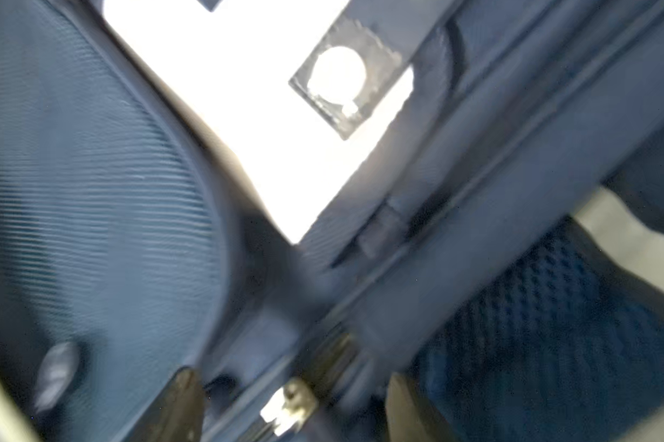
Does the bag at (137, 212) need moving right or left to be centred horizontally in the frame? Right
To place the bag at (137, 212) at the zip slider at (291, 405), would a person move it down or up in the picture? Down
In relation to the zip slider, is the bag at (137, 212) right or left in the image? Left
